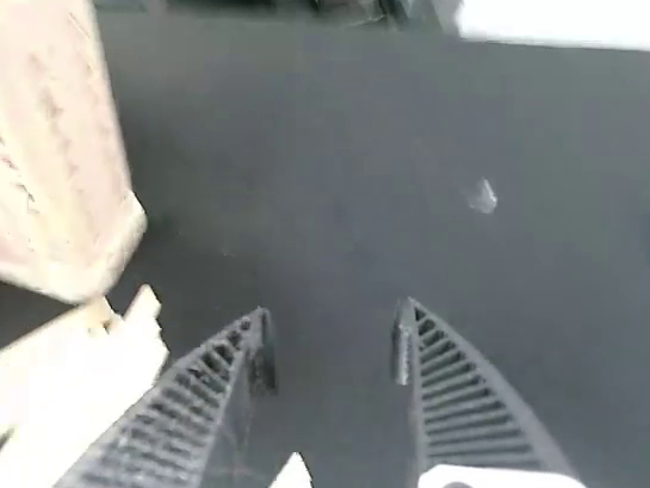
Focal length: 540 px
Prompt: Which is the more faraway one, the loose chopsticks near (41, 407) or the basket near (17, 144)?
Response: the loose chopsticks

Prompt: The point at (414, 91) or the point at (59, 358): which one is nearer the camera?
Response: the point at (59, 358)

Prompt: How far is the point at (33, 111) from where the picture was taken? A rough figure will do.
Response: 200 millimeters

